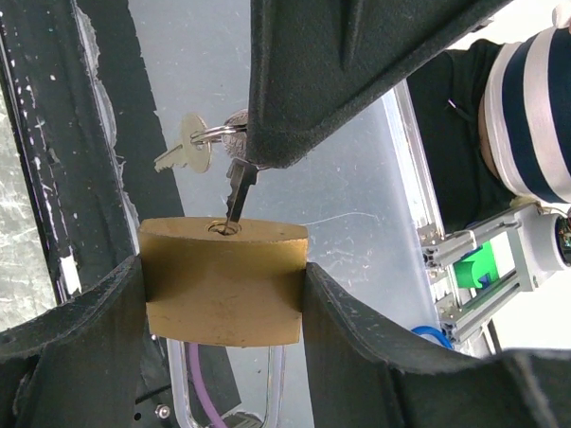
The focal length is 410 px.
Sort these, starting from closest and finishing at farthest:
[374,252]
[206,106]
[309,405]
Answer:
[206,106] → [309,405] → [374,252]

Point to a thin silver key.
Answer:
(237, 186)

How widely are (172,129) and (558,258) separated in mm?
736

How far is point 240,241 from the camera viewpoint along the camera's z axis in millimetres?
128

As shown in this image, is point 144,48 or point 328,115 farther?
point 144,48

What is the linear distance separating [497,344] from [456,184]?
198.2 centimetres

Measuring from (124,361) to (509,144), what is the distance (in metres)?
0.89

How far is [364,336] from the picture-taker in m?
0.08

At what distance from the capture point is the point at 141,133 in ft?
1.21

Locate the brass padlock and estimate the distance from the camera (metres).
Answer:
[223,294], 0.135 metres

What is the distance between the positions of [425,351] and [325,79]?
6.3cm

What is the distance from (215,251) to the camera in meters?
0.13

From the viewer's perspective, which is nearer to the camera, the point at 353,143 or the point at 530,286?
the point at 353,143

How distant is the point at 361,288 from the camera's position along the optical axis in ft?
1.78

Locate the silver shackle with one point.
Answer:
[180, 389]

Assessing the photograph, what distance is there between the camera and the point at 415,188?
26.63 inches

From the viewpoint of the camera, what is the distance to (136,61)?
1.235 feet

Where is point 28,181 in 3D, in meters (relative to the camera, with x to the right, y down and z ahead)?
(-0.202, -0.026, 0.304)

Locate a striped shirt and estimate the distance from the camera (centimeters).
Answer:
[557, 97], 76.4 centimeters

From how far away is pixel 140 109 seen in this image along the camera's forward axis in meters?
0.37

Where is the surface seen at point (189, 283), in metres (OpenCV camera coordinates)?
(-0.032, 0.023, 0.134)
